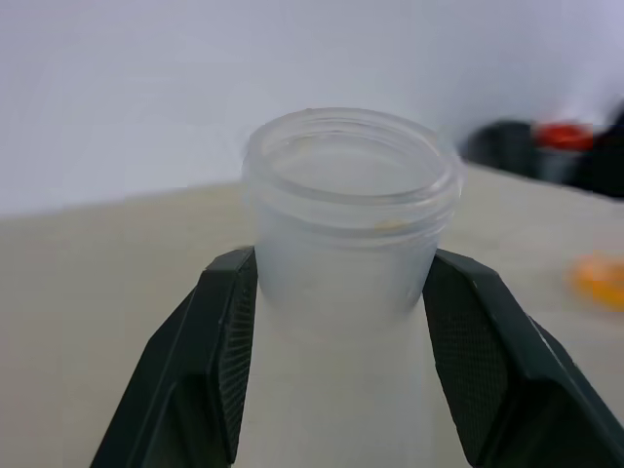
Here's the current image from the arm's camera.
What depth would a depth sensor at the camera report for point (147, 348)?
6.2 cm.

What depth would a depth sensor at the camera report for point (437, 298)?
8.3 cm.

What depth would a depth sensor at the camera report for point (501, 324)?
6.3 cm.

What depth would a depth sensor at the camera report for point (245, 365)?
7.6 cm.

